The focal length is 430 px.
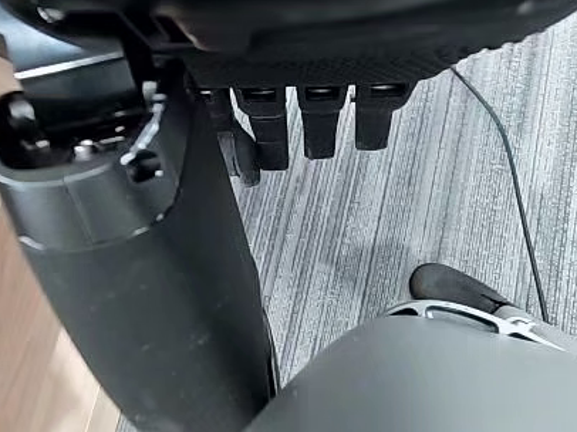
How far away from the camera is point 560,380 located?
0.125 metres

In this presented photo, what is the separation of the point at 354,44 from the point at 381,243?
540 millimetres

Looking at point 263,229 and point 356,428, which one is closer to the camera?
point 356,428

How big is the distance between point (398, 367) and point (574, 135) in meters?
0.574

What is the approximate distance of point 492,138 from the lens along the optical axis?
22.75 inches

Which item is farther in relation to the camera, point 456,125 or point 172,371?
point 456,125

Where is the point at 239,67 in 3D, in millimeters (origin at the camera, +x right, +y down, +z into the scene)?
(-8, -26, 72)

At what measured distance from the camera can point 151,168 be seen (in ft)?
0.196

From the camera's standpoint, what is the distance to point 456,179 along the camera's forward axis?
1.901 feet

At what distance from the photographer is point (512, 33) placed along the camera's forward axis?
6.2 centimetres

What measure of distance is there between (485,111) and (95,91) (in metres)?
0.618

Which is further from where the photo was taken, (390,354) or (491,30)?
(390,354)

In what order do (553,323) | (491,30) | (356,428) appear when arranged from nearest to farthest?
(491,30), (356,428), (553,323)

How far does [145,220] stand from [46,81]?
0.079 ft

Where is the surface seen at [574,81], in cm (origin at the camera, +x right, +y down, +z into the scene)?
(37.5, -17.7, 56.4)

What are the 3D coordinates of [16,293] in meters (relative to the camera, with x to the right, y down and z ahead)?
(-0.409, 0.116, 0.634)

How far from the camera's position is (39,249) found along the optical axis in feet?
0.205

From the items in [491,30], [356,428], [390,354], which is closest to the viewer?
[491,30]

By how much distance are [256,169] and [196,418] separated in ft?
0.269

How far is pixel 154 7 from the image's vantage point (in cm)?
5.3

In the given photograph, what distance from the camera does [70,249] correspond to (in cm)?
6.1

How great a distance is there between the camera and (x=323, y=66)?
0.244 feet

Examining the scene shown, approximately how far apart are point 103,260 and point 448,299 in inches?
20.71
